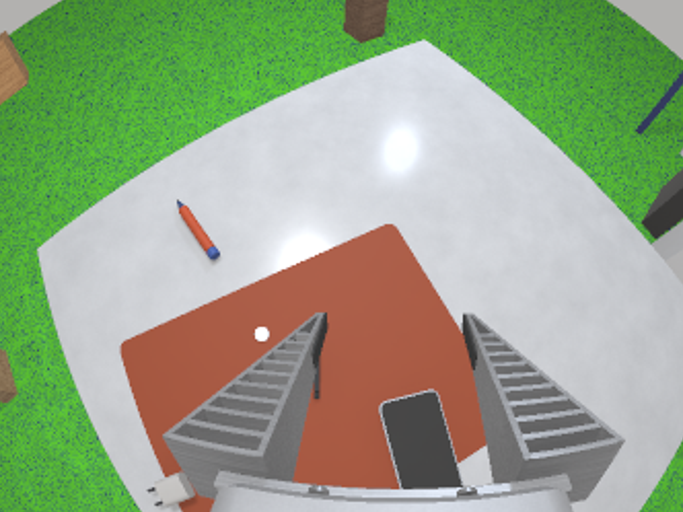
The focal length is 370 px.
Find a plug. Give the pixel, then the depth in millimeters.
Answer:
(173, 490), 341 millimeters

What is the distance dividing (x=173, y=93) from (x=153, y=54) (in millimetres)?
512

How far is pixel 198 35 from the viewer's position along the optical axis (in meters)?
1.91

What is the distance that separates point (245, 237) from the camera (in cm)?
49.8

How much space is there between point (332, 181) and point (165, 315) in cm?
30.4

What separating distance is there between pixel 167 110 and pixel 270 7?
42.56 inches

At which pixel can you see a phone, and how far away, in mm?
(420, 443), 382 mm

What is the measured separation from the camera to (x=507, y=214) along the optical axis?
1.691ft

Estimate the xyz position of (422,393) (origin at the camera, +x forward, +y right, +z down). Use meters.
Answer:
(0.406, 0.092, 0.164)

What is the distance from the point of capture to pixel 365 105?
0.60 meters

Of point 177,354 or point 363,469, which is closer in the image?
point 363,469

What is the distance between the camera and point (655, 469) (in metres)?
0.34

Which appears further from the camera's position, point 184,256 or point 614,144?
point 614,144

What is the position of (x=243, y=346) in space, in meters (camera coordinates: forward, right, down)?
(0.437, -0.123, 0.112)

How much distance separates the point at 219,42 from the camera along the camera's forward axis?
6.130 feet

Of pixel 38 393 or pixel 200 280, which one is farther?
pixel 38 393

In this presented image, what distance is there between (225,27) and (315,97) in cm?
189.5

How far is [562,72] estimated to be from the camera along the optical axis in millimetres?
1842

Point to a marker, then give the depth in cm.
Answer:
[198,231], 48.3 cm

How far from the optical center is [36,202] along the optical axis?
55.73 inches
